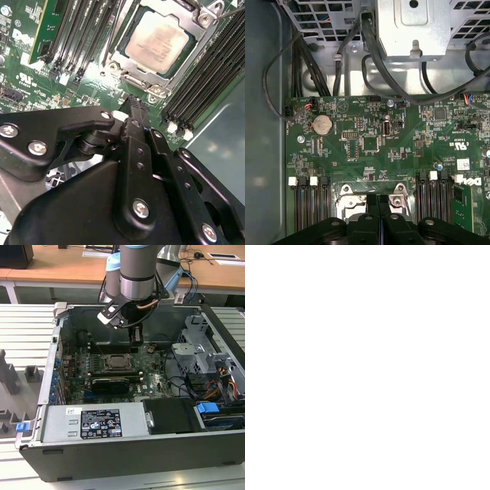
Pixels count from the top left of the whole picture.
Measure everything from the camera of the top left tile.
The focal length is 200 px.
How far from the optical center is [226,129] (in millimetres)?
189

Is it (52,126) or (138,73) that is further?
(138,73)

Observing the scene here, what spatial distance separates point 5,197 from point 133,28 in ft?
0.488

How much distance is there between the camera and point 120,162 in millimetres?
86

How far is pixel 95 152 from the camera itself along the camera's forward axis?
110mm

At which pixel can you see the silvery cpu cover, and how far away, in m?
(137, 83), 0.190 m

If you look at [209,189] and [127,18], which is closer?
[209,189]

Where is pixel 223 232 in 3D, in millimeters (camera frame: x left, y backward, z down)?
(-43, -86, 47)

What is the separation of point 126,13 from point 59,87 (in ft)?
0.302

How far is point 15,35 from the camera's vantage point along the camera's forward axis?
0.565ft

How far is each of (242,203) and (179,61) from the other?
0.122 metres

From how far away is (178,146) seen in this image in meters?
0.240

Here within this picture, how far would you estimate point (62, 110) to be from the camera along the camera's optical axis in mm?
96

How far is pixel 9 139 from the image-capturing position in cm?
6.5

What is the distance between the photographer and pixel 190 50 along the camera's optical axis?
0.571 ft

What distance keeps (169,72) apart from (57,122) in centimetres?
12.9

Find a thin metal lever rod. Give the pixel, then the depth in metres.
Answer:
[242,8], 0.158 metres

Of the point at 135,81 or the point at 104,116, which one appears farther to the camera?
the point at 135,81

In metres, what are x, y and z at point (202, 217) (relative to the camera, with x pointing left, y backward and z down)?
(-0.028, -0.071, 0.033)
